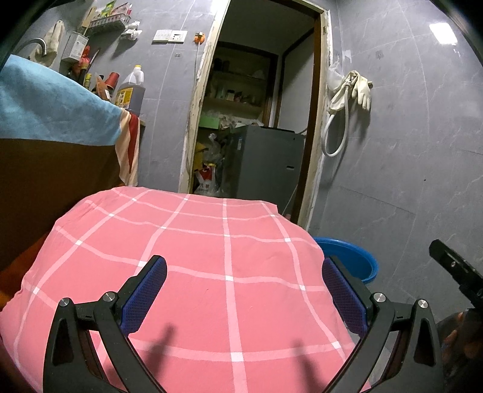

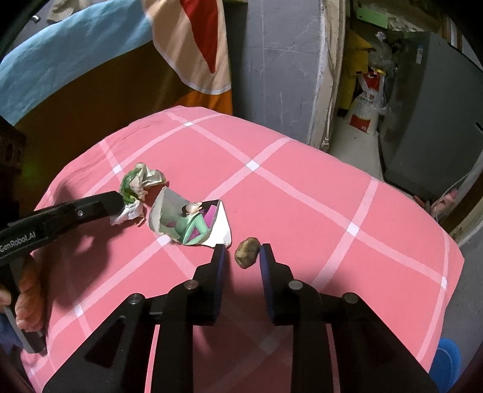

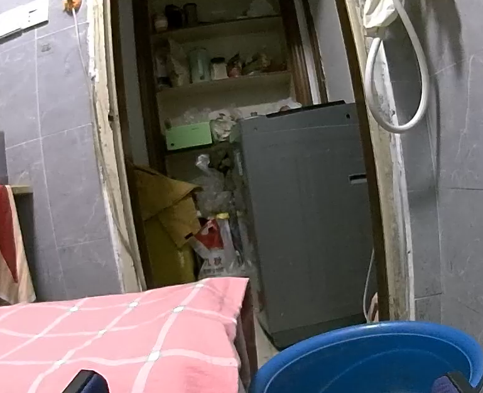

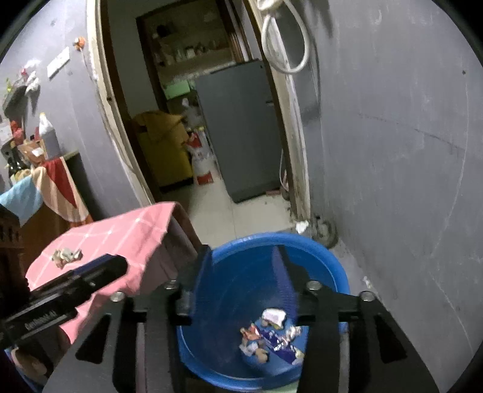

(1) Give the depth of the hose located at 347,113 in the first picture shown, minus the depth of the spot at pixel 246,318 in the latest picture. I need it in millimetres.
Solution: 385
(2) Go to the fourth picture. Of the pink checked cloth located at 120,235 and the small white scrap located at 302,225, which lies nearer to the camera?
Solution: pink checked cloth
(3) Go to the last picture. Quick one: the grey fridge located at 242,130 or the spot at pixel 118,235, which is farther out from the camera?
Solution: grey fridge located at 242,130
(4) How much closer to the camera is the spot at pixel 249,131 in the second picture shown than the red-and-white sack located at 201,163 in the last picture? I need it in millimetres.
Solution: 1408
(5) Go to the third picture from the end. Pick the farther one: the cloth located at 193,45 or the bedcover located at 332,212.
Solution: cloth
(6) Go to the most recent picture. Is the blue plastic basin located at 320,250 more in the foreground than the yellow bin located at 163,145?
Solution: yes
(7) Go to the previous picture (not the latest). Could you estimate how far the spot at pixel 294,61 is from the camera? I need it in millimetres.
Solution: 2152
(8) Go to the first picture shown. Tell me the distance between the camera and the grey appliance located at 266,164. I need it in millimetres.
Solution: 1313
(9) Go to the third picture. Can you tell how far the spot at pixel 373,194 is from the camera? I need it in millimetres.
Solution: 1049
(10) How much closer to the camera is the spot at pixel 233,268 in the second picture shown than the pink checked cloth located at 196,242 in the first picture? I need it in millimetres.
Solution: 144
